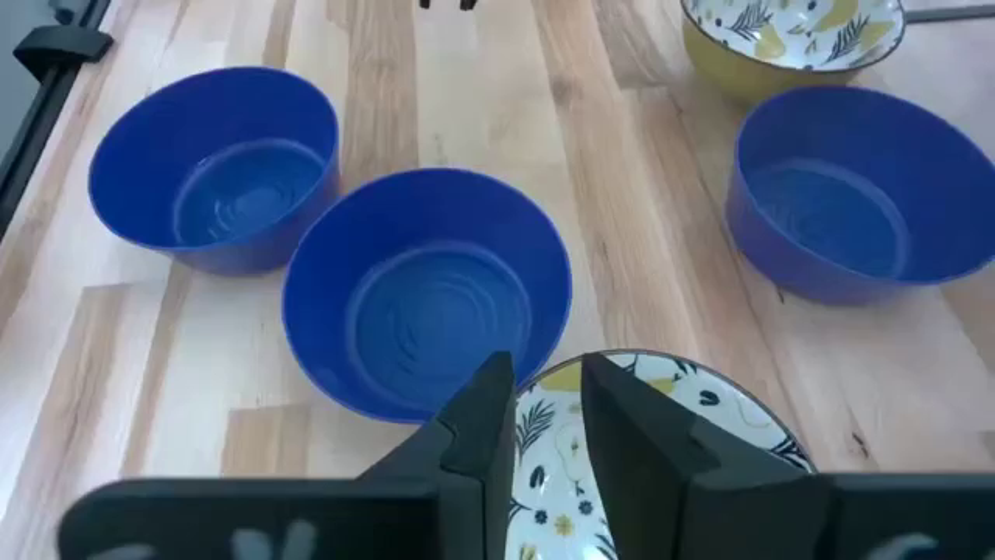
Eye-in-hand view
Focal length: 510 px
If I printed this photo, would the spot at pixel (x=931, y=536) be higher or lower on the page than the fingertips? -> lower
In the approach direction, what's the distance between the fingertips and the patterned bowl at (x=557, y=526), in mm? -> about 52 millimeters
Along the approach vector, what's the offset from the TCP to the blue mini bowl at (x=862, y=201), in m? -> about 0.17 meters
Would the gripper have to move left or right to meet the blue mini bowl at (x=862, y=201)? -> right
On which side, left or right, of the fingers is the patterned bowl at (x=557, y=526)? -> right
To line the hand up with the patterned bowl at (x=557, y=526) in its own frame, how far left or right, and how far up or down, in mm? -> 11 millimeters to the right, then 100 millimeters down
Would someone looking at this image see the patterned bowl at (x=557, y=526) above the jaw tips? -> no
